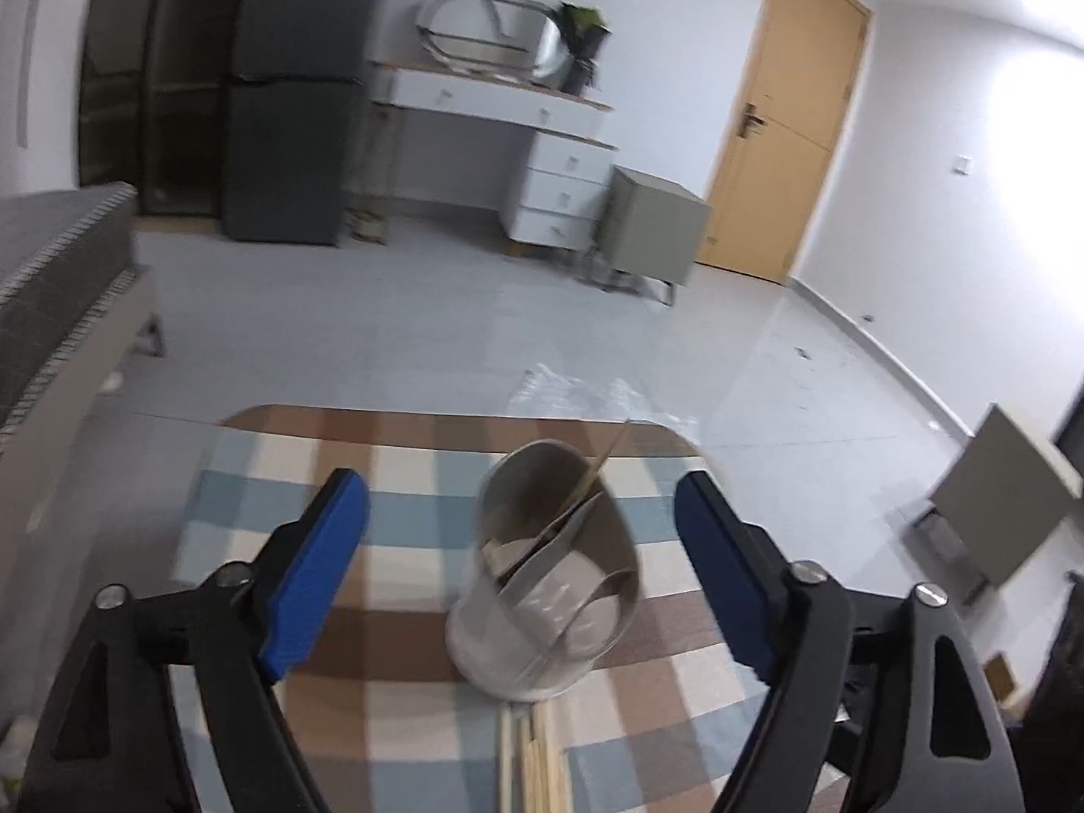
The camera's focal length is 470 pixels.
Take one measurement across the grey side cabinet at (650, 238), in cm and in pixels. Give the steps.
Real span ≈ 43.6 cm
Endpoints: (596, 221), (696, 254)
Apparent span = √((696 − 596)² + (254 − 221)²) = 105 px
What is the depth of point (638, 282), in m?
2.11
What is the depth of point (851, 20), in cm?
183.1
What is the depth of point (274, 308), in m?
1.25
